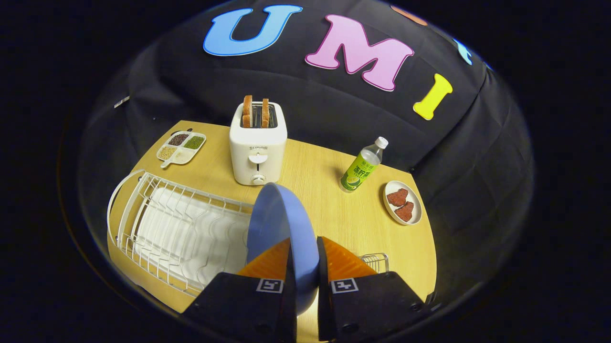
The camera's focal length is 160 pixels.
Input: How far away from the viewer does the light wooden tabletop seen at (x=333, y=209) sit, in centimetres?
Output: Approximately 40.9 cm.
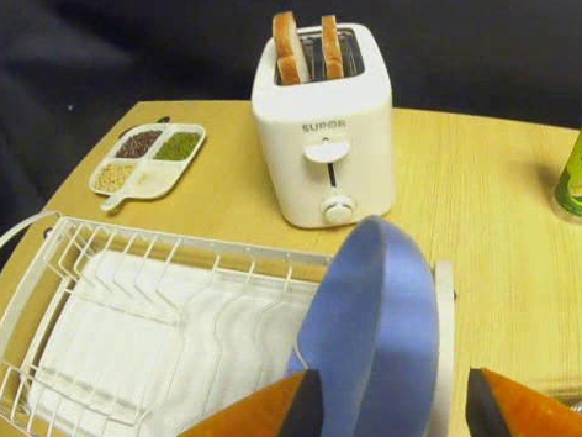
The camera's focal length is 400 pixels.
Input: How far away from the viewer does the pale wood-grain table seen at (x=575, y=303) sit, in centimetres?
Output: Approximately 30.0 cm.
